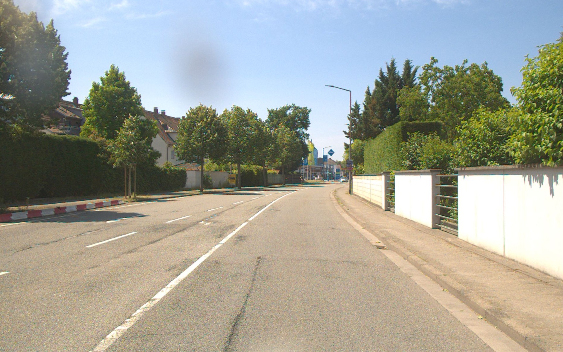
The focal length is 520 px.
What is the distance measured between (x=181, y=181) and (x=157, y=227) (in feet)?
111

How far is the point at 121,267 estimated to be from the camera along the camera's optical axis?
8652 millimetres

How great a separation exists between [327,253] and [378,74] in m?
55.7

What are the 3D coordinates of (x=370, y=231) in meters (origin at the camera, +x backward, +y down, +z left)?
(-14.62, 1.51, -2.54)

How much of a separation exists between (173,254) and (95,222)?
26.3ft

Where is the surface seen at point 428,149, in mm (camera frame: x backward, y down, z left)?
(-15789, -786, -4545)

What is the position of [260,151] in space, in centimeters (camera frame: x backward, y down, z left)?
(-6763, -304, 271)

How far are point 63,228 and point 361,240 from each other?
8.70 m

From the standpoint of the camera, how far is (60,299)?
6425mm

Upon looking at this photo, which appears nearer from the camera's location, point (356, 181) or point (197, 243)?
point (197, 243)

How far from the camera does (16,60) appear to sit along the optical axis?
60.4 ft

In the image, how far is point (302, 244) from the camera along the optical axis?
11631mm

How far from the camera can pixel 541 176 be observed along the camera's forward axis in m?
7.92

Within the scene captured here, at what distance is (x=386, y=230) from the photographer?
14039 mm

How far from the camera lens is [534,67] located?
26.8ft

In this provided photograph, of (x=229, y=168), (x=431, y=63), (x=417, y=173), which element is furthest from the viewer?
(x=229, y=168)

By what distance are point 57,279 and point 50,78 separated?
14889mm

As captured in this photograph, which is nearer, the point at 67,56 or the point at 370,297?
the point at 370,297

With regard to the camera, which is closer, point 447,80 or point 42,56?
point 42,56

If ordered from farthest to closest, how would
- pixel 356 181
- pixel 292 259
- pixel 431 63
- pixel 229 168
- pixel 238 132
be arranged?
1. pixel 229 168
2. pixel 238 132
3. pixel 431 63
4. pixel 356 181
5. pixel 292 259

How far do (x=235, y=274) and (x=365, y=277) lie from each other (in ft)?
6.62

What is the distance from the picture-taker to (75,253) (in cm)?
1030

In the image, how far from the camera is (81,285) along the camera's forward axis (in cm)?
724
